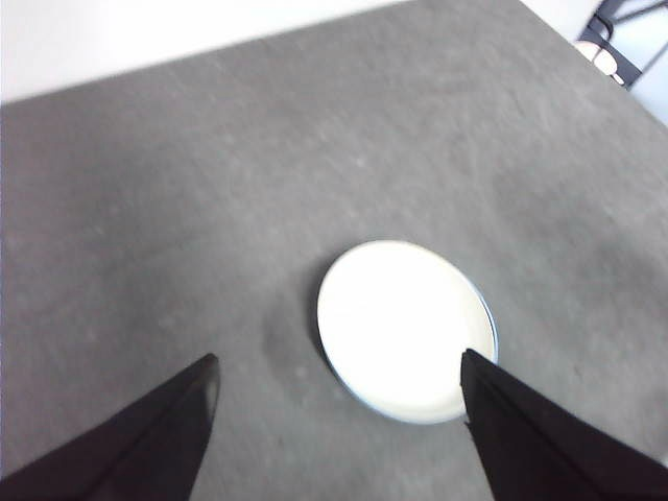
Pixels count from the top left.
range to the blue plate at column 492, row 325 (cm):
54
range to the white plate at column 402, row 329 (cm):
54
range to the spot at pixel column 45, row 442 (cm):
42
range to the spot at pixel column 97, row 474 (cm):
7
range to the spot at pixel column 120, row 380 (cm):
45
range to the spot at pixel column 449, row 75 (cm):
80
